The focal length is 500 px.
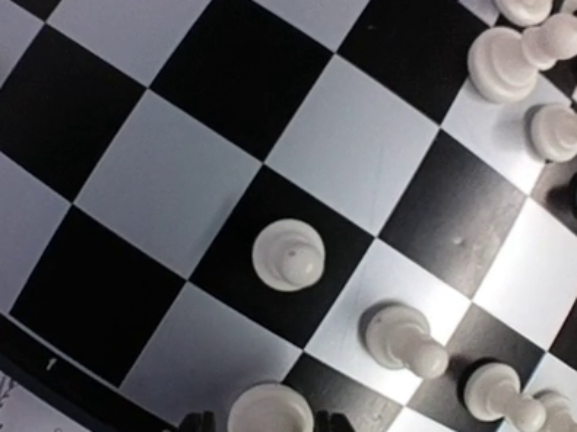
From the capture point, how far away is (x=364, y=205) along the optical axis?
0.378 feet

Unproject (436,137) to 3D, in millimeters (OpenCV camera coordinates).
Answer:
(36, -19, 118)

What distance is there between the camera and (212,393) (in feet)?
0.366

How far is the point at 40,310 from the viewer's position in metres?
0.105

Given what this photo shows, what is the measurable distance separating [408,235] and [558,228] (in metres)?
0.046

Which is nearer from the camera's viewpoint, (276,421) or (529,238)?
(276,421)

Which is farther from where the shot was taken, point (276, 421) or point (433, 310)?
point (433, 310)

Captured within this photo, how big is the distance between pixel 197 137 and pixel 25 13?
0.177 ft

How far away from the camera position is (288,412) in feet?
0.330

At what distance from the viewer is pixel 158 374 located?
0.360ft

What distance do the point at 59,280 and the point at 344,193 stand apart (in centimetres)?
6.9

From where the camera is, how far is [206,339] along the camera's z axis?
11.1cm

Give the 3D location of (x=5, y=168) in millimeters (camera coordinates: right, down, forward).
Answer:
(-66, -10, 103)

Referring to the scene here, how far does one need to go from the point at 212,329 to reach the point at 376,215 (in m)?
0.046

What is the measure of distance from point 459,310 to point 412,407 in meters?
0.028

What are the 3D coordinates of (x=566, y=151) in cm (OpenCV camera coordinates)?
(7.2, -1.6, 11.6)

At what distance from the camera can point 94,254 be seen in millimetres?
107

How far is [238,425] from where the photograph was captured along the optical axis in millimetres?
101

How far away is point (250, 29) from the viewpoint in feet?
0.362

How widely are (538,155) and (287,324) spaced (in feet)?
0.260
